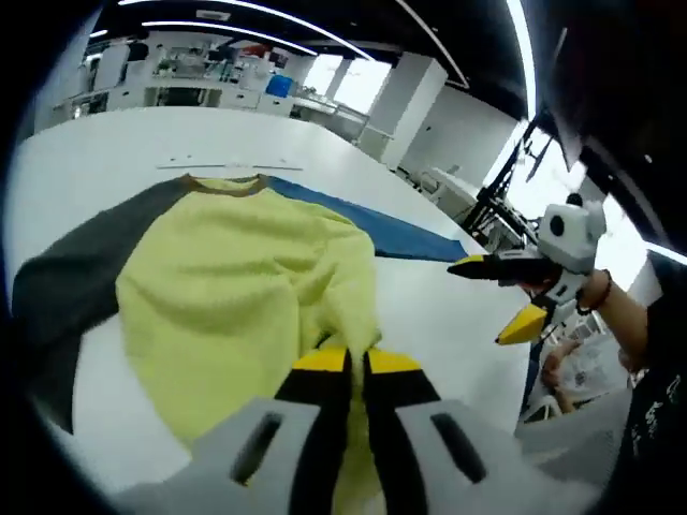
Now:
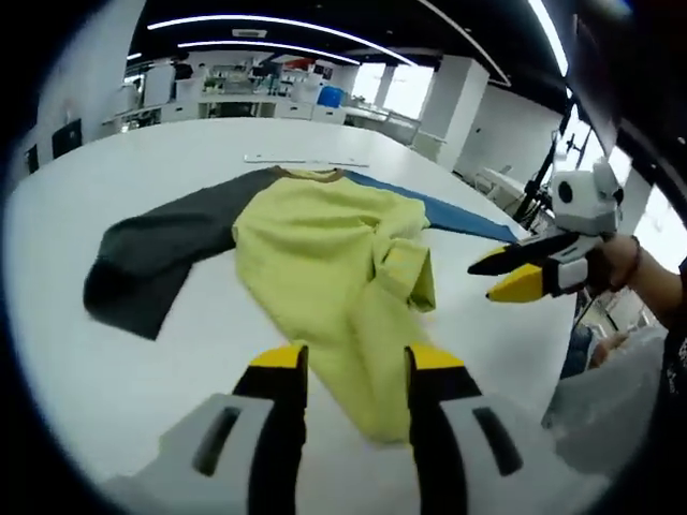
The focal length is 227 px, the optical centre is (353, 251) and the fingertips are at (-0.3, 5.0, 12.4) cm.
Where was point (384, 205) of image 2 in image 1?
[309, 228]
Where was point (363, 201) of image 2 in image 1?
[283, 224]
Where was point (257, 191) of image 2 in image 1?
[156, 216]
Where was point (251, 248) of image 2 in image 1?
[135, 313]
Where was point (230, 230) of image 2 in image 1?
[114, 283]
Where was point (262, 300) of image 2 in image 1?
[152, 398]
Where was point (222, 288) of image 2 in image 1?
[112, 372]
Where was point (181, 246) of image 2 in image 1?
[71, 306]
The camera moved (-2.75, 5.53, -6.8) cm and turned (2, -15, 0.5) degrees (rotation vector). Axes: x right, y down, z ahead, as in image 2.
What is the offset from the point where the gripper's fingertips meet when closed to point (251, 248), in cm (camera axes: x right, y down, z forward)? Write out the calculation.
Same point in image 1: (135, 313)
Lens distortion: too large to triangulate
Estimated depth ≈ 20.9 cm
Right of the camera ≈ -10.1 cm
Down from the camera ≈ -0.3 cm
Offset = (right, down, depth) - fingertips = (-10.1, -0.3, 20.9) - (-0.3, 5.0, 12.4) = (-9.8, -5.3, 8.5) cm
If I closed now, would that point be between the fingertips? no
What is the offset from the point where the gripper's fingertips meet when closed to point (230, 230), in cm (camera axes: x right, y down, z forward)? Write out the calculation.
Same point in image 1: (114, 283)
Lens distortion: too large to triangulate
Estimated depth ≈ 22.0 cm
Right of the camera ≈ -13.4 cm
Down from the camera ≈ -2.4 cm
Offset = (right, down, depth) - fingertips = (-13.4, -2.4, 22.0) - (-0.3, 5.0, 12.4) = (-13.1, -7.4, 9.6) cm
If I closed now, would that point be between the fingertips? no
